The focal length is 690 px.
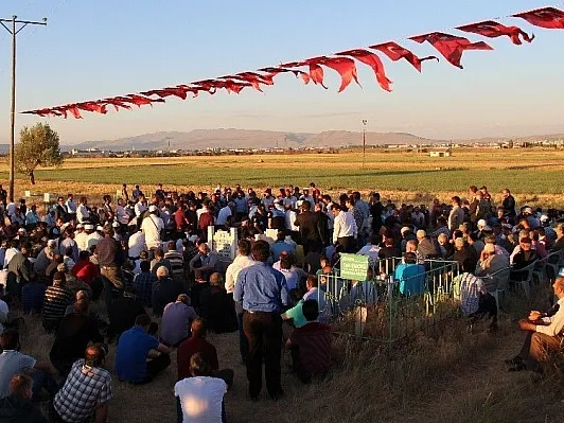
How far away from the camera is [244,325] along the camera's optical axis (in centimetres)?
749

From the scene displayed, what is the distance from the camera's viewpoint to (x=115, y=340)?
9654mm

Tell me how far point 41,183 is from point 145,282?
51009 millimetres

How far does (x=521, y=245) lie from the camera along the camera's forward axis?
464 inches

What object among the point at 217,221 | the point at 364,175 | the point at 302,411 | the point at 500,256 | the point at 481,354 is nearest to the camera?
the point at 302,411

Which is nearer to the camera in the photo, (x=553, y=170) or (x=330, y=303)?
(x=330, y=303)

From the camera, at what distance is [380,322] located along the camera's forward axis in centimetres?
889

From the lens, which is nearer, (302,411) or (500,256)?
(302,411)

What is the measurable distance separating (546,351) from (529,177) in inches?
2069

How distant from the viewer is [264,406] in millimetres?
7535

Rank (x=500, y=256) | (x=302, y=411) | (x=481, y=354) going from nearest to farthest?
(x=302, y=411)
(x=481, y=354)
(x=500, y=256)

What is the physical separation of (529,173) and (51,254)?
5807 centimetres

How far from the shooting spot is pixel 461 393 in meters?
7.73

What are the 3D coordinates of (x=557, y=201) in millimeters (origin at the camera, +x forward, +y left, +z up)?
(33461, -13014, 452)

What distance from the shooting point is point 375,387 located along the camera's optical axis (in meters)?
7.59

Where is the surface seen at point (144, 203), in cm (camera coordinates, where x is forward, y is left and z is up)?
(1989, 398, 25)

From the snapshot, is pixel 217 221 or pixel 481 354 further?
pixel 217 221

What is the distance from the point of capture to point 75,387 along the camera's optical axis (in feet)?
21.2

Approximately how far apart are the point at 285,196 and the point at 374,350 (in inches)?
470

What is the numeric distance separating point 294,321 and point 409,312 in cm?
162

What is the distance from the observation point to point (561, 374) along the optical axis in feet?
24.2

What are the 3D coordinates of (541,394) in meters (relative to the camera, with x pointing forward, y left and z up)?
(7.42, -2.72, -1.93)

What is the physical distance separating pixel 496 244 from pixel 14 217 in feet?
43.2
